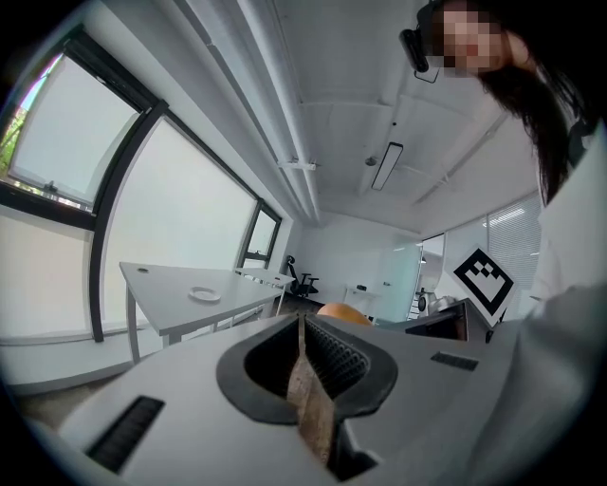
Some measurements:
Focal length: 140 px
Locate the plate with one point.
(203,294)
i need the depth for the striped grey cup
I can't find the striped grey cup in this picture.
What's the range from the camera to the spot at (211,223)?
Depth: 1.3 meters.
